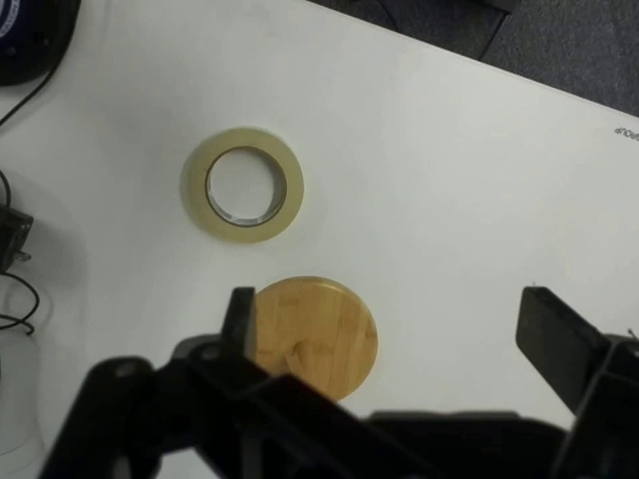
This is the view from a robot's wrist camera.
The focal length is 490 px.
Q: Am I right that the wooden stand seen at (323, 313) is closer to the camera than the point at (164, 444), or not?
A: No
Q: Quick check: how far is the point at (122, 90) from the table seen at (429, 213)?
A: 33.6cm
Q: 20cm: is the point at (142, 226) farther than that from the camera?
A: Yes
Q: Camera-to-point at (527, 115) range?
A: 49.9cm
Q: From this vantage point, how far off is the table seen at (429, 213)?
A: 52.3cm
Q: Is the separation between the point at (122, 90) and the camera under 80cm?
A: Yes
